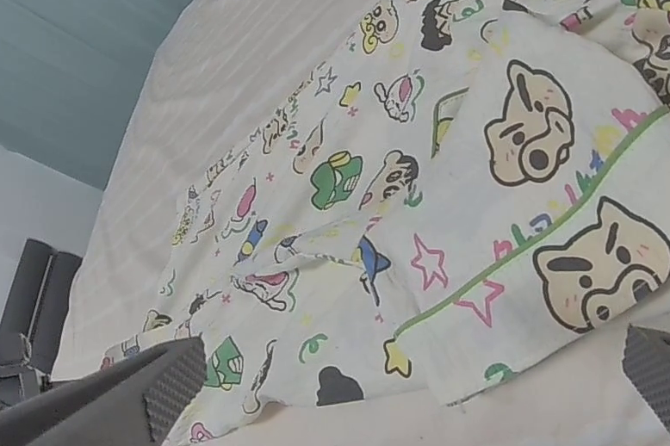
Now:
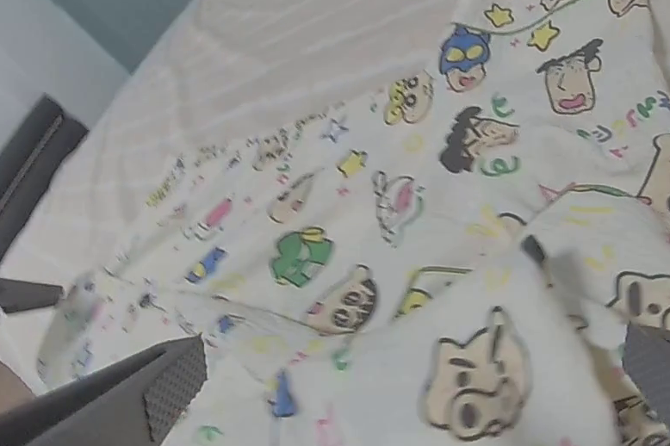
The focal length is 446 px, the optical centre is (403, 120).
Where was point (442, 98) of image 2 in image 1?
[405, 10]
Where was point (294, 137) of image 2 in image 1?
[292, 109]
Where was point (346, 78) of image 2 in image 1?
[318, 49]
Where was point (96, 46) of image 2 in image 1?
[67, 179]
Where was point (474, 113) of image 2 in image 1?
[436, 3]
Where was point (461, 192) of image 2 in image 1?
[449, 58]
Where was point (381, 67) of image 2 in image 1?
[345, 24]
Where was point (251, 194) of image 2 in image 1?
[271, 170]
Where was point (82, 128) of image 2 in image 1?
[76, 255]
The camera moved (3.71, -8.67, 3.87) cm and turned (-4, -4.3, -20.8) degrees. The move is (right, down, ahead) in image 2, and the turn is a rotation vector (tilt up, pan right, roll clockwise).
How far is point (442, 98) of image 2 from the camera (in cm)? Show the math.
In image 1: (405, 10)
Lens distortion: small
Without the rotation = (405, 10) rotated by (4, 4.3, 20.8) degrees = (484, -10)
Parallax in y = -10 - 98 = -108 px
Pixels from centre = -10 - 120 = -130 px
Depth = (focal length × move down - pixels from centre × move ahead) / parallax = (446 × (-8.67) - (-130) × 3.87) / (-108) = (-3866.82 - (-503.1)) / (-108) = -3363.72 / (-108) = 31.1 cm
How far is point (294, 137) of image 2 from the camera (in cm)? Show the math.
In image 1: (292, 109)
Lens distortion: small
Without the rotation = (292, 109) rotated by (4, 4.3, 20.8) degrees = (342, 46)
Parallax in y = 46 - 137 = -91 px
Pixels from centre = 46 - 120 = -74 px
Depth = (focal length × move down - pixels from centre × move ahead) / parallax = (446 × (-8.67) - (-74) × 3.87) / (-91) = (-3866.82 - (-286.38)) / (-91) = -3580.44 / (-91) = 39.3 cm
